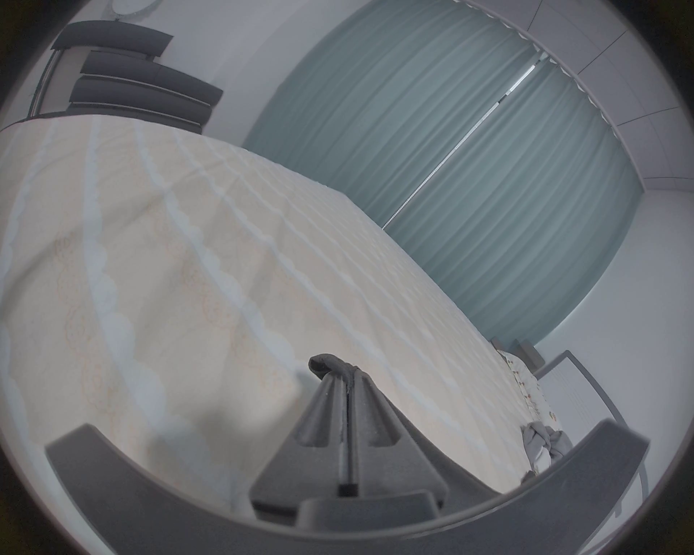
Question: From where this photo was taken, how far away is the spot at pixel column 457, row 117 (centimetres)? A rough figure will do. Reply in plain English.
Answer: The estimated depth of the spot at pixel column 457, row 117 from the camera is 96 cm.

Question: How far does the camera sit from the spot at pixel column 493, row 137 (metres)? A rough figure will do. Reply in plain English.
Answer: The spot at pixel column 493, row 137 is at a depth of 0.92 m.

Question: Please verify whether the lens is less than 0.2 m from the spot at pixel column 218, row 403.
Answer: yes

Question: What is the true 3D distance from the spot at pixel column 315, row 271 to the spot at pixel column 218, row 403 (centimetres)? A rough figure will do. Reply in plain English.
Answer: Taking depth into account, the spot at pixel column 315, row 271 and the spot at pixel column 218, row 403 are 16 cm apart.

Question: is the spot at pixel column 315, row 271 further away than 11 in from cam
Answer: no

